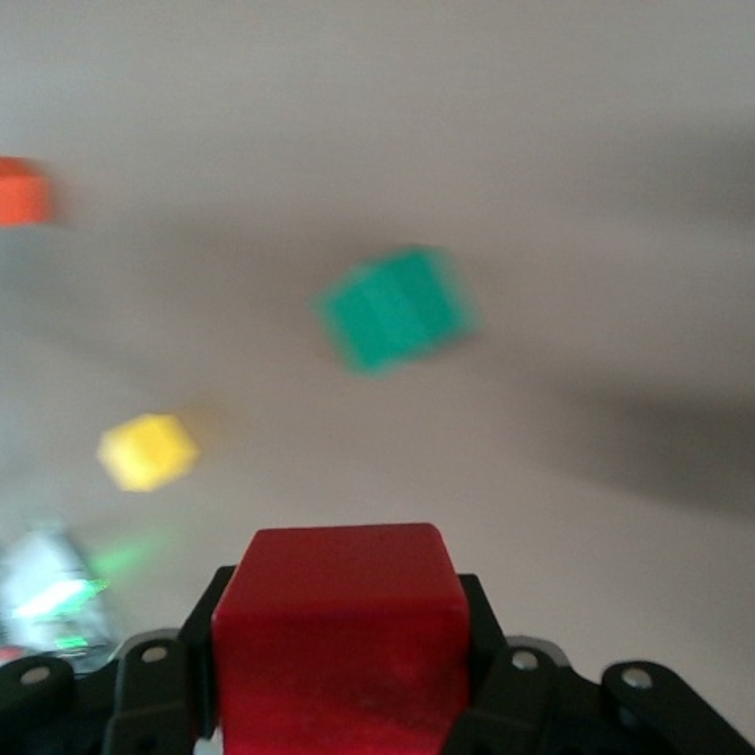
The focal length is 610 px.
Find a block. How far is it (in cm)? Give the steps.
Pixel: (343, 622)
Edge pixels: (213, 639), (467, 639)
Apparent size = 467 - 213 = 254 px
Real size ≈ 5.1 cm
Distance from the camera = focal length · real size / apparent size = 610 · 5.1 / 254 = 12.2 cm
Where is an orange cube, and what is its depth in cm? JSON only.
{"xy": [0, 189], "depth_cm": 59.3}
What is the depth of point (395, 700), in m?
0.124
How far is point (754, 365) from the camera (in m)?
0.251
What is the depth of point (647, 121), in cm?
24.3
